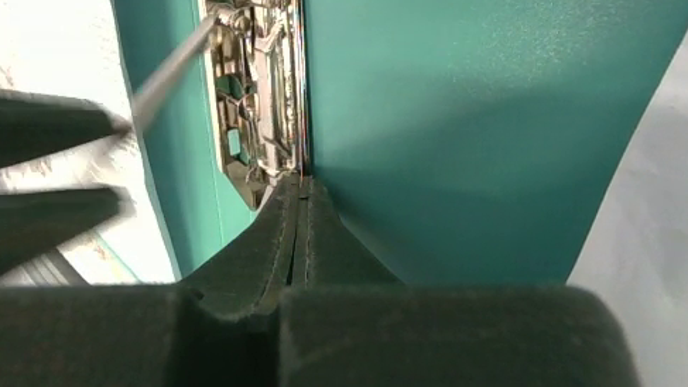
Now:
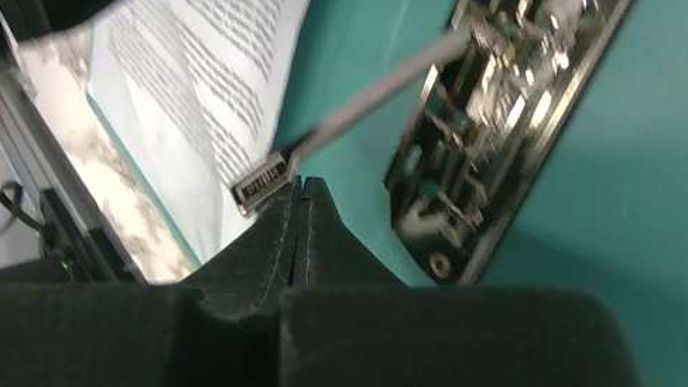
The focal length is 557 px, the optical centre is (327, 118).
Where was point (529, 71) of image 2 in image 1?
[263, 31]
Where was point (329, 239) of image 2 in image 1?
on the gripper
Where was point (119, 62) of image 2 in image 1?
hidden
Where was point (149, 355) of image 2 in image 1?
on the gripper
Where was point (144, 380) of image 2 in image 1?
on the gripper
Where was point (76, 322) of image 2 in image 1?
on the gripper
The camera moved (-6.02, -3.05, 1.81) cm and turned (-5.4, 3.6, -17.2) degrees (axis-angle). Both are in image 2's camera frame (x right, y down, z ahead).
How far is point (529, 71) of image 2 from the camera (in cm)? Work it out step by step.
Same point in image 1: (263, 31)
Lens distortion: small
Corrected for the turn = (263, 31) rotated by (5.4, -3.6, 17.2) degrees = (264, -45)
Parallax in x = 264 − 529 = -265 px
Pixels from centre = 264 − 327 = -63 px
Depth = (focal length × move right − pixels from centre × move ahead) / parallax = (557 × (-6.02) − (-63) × 1.81) / (-265) = (-3353.14 − (-114.03)) / (-265) = -3239.11 / (-265) = 12.2 cm
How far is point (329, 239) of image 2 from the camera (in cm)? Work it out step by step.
Same point in image 1: it moves with the camera, so can't triangulate
Estimated depth ≈ 9.9 cm
